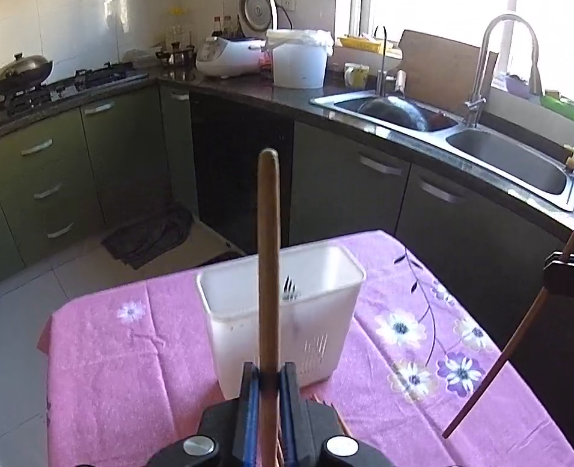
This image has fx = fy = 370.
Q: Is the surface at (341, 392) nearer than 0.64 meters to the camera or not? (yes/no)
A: Yes.
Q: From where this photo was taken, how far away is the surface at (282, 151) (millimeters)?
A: Around 1187 millimeters.
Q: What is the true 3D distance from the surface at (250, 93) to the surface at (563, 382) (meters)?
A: Around 1.277 meters.
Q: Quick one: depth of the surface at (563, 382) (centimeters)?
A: Around 67.4 centimeters.
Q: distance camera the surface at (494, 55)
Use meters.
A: Around 1.032 meters.
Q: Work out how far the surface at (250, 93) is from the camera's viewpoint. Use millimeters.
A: Around 1210 millimeters.
